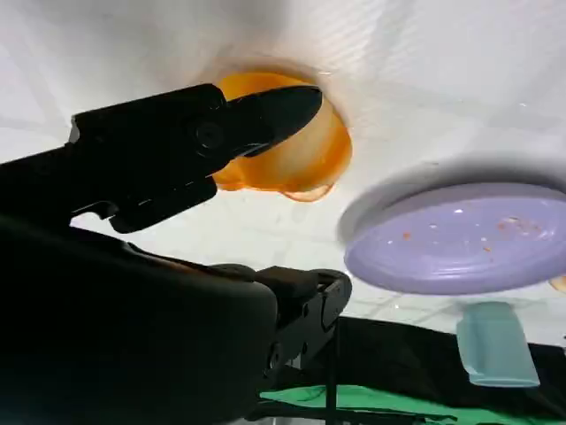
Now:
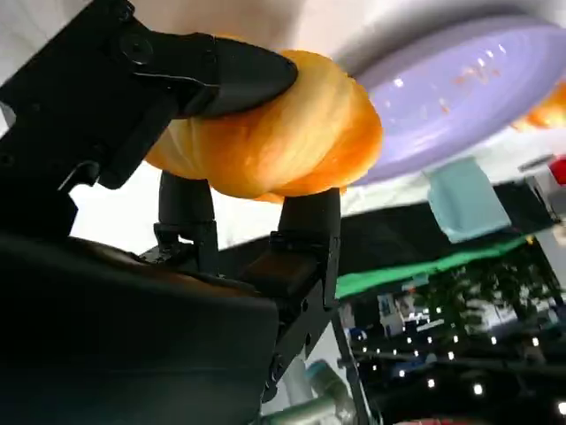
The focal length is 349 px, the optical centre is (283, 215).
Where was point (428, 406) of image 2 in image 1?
out of view
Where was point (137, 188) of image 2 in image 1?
[204, 226]
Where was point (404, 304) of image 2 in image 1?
out of view
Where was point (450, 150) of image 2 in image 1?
[485, 287]
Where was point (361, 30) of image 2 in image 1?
[421, 163]
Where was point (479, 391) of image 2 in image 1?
out of view
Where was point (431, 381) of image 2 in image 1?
out of view
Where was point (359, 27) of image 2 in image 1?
[420, 160]
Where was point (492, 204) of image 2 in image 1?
[522, 359]
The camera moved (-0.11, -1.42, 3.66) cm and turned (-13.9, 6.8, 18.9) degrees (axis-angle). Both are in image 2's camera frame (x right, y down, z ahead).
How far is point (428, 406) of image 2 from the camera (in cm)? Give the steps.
Match in image 1: out of view, so can't triangulate
Estimated depth ~ 432.1 cm
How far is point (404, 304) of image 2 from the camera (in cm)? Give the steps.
Match in image 1: out of view, so can't triangulate
Estimated depth ~ 423.1 cm
